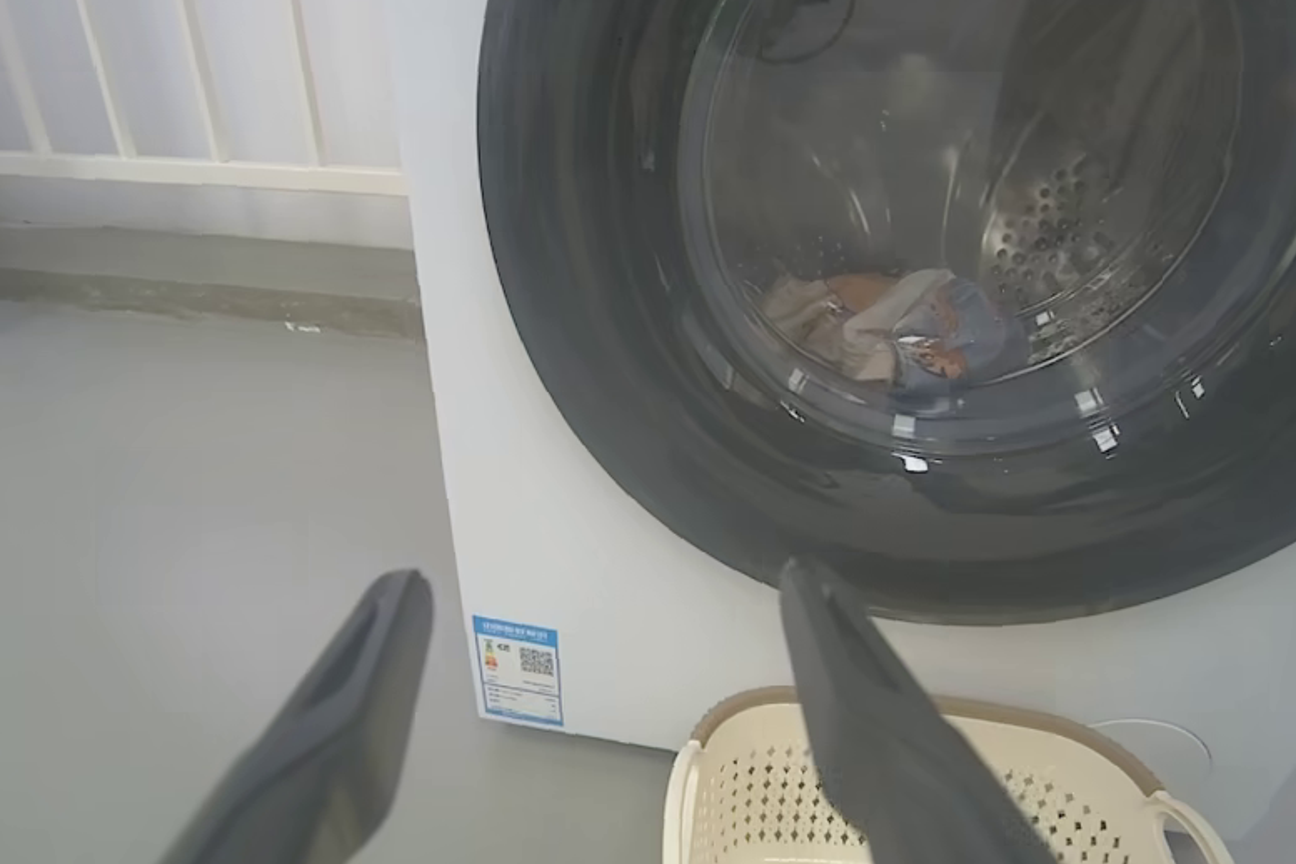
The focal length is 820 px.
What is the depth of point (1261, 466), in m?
0.417
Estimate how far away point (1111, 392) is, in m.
0.467
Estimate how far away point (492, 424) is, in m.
0.573
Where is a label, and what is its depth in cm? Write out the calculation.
Location: (521, 656)
Opposite edges: (478, 673), (560, 668)
Span in pixels = sqrt((560 - 478)^2 + (673 - 668)^2) = 82 px
Real span ≈ 7.2 cm
Depth = focal length * real span / span in pixels = 820 * 7.2 / 82 = 72.0 cm
